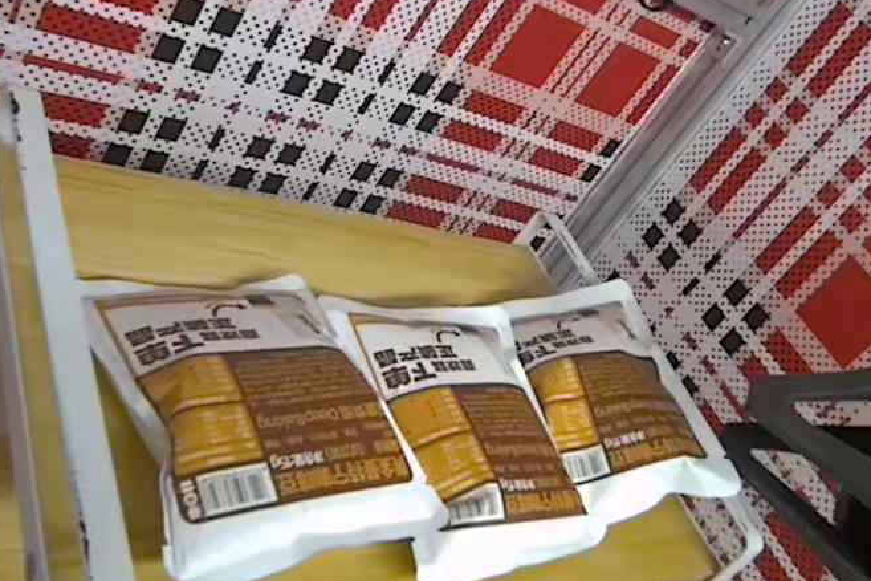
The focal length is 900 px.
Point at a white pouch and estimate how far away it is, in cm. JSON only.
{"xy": [292, 474], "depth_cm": 26.5}
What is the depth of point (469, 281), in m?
0.449
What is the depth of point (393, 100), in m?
0.780
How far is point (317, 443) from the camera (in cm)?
27.7
